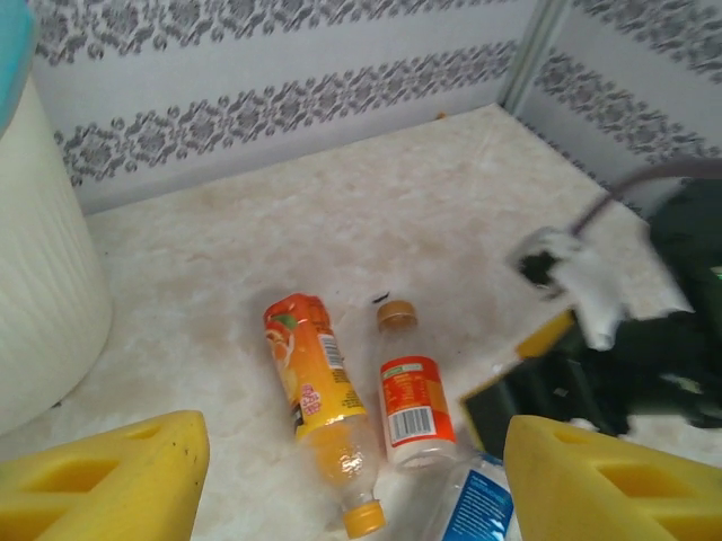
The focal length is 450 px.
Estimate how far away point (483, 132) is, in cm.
73.9
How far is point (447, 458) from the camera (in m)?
0.357
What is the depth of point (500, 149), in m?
0.715
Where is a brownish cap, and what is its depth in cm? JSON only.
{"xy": [397, 315], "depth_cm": 43.6}
